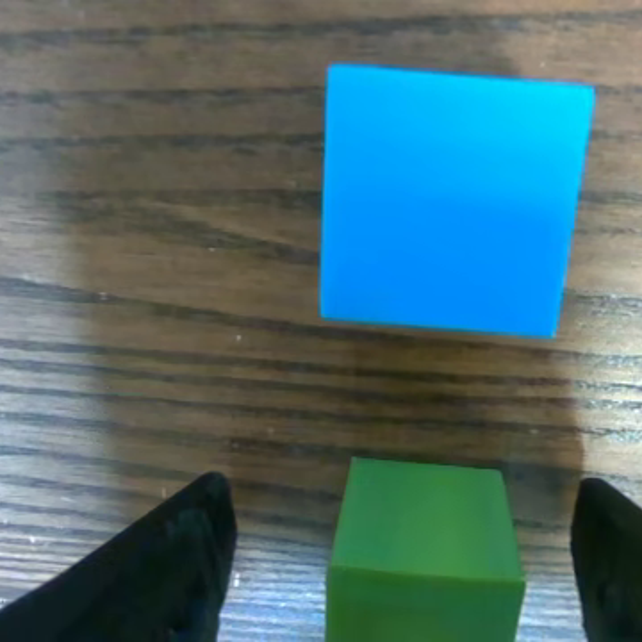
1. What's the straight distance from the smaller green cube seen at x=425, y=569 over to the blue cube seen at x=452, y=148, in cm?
5.3 centimetres.
